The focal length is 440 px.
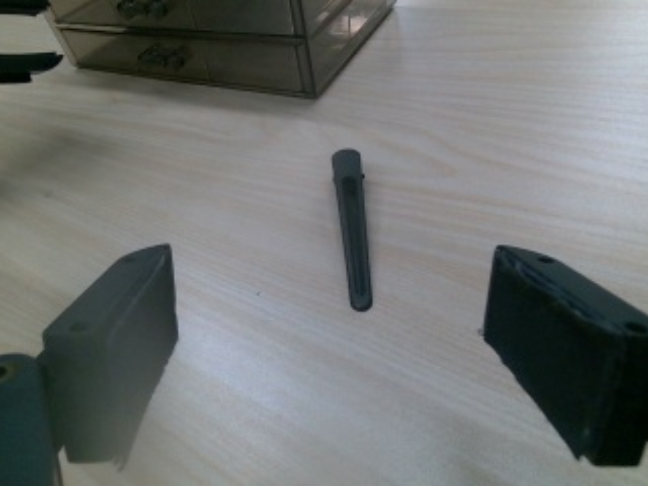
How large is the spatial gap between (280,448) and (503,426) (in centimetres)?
6.7

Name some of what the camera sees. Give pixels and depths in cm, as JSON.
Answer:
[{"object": "slim black clip", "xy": [351, 227], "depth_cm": 18.4}]

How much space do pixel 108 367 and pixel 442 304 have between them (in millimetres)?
125

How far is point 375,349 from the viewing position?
0.155 meters

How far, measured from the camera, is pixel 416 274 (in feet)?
0.568

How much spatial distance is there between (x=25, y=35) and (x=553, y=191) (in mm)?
502

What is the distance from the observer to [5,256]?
213 millimetres

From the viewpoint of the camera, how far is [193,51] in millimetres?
277

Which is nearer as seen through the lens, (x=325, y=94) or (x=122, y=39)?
(x=325, y=94)

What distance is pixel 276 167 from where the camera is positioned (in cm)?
22.7

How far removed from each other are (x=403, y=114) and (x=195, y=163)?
11.7cm

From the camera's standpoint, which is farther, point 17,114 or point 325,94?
point 17,114

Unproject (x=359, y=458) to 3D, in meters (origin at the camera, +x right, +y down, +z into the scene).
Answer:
(0.010, 0.065, 0.133)

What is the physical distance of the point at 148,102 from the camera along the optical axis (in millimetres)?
294

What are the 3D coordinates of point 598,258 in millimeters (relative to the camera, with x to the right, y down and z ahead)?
(99, 6, 167)

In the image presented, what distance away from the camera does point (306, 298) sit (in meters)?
0.172

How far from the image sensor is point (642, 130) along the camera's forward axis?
0.206m

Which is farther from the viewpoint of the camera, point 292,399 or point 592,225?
point 592,225
